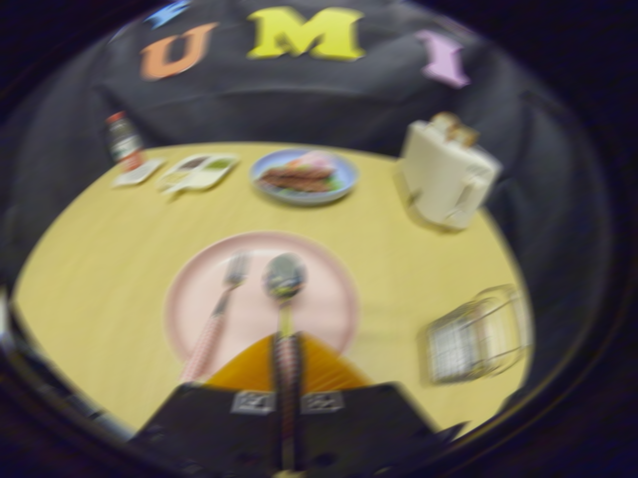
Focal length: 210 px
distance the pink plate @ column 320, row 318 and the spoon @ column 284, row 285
2.9 inches

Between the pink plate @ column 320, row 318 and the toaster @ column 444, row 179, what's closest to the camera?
the pink plate

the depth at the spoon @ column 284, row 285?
6.9 inches

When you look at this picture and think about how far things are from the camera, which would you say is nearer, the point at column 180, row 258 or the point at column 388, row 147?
the point at column 180, row 258

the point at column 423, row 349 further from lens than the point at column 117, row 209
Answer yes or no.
no

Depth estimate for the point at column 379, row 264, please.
11.3 inches

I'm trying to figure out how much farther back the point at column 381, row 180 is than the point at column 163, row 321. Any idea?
10.9 inches

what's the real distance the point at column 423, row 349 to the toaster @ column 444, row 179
11.0 inches

